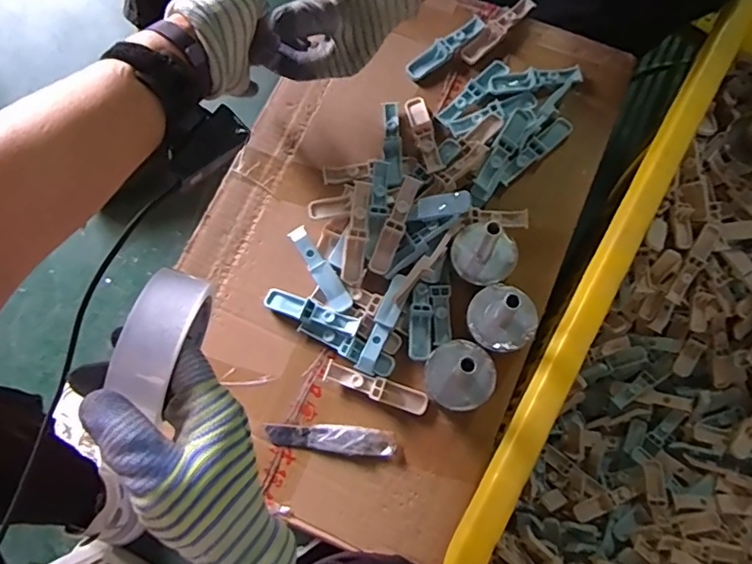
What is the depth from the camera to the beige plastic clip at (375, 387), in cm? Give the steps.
Edge pixels: (324, 370), (427, 407)
Physical size across the line of sight ≈ 10.1 cm
Size in pixels = √((427 − 324)² + (407 − 370)²) = 109 px
Focal length ≈ 520 px
Depth = focal length × physical size ÷ size in pixels = 520 × 10.1 ÷ 109 = 48.2 cm
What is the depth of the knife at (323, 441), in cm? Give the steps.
Edge pixels: (265, 433), (397, 445)
Physical size across the line of sight ≈ 12.0 cm
Size in pixels = √((397 − 265)² + (445 − 433)²) = 133 px
Depth = focal length × physical size ÷ size in pixels = 520 × 12.0 ÷ 133 = 46.9 cm
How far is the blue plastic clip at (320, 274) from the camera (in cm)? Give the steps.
Edge pixels: (294, 229), (345, 311)
Physical size across the line of sight ≈ 9.3 cm
Size in pixels = √((345 − 294)² + (311 − 229)²) = 97 px
Depth = focal length × physical size ÷ size in pixels = 520 × 9.3 ÷ 97 = 49.9 cm
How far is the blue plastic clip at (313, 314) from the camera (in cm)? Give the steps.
Edge pixels: (264, 297), (359, 326)
Physical size across the line of sight ≈ 9.4 cm
Size in pixels = √((359 − 264)² + (326 − 297)²) = 99 px
Depth = focal length × physical size ÷ size in pixels = 520 × 9.4 ÷ 99 = 49.4 cm
